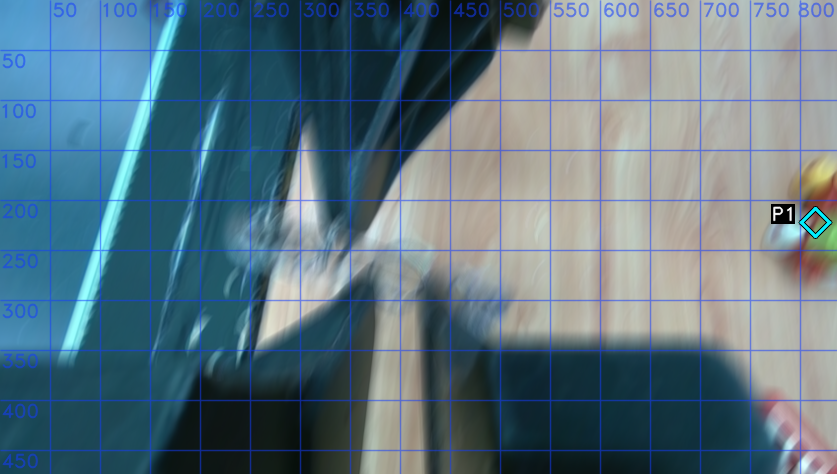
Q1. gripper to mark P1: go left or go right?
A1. right

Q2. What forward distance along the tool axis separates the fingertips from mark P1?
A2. about 5.9 in

